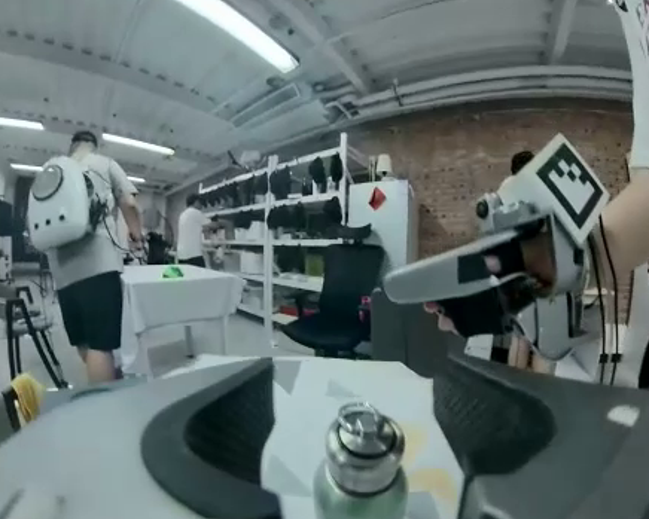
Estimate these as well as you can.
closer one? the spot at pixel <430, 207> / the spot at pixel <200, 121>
The spot at pixel <430, 207>.
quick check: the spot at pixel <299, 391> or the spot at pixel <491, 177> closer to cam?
The spot at pixel <299, 391>.
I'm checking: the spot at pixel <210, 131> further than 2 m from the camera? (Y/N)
Y.
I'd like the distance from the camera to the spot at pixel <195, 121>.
3.07 m.
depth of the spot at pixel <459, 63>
1.58 m.
